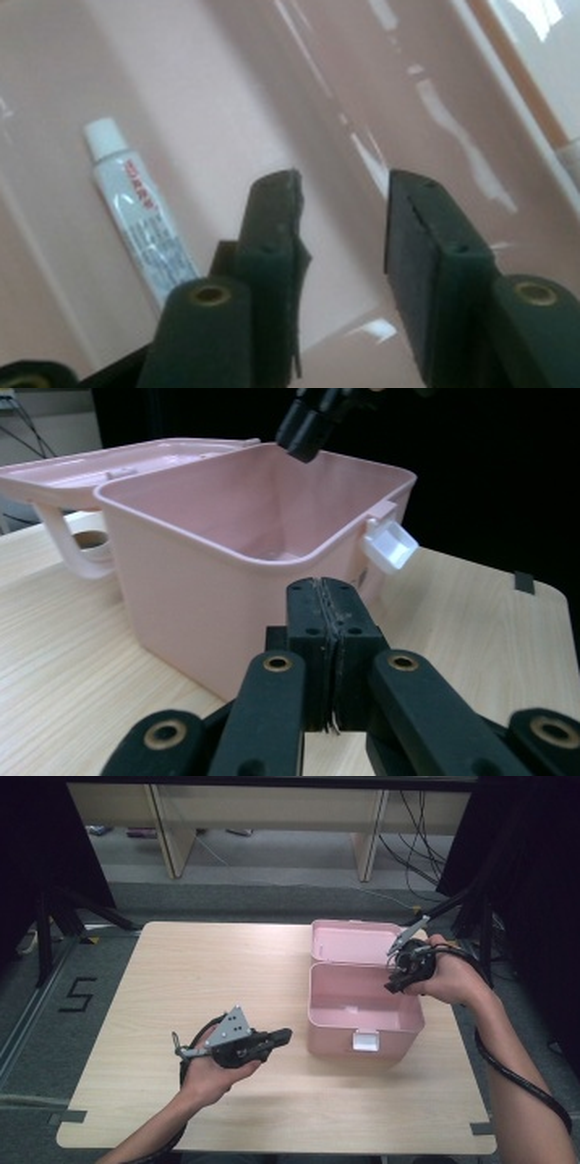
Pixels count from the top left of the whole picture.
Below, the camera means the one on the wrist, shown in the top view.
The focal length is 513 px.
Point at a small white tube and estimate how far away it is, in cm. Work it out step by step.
Pixel: (140, 223)
Endpoints: (113, 222), (162, 197)
Apparent span = √((162 − 113)² + (222 − 197)²) = 55 px
True span ≈ 2.3 cm
Distance from the camera = focal length × true span / apparent span = 513 × 2.3 / 55 = 21.5 cm
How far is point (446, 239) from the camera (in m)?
0.078
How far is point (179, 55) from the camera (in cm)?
24.2
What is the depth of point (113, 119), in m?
0.234
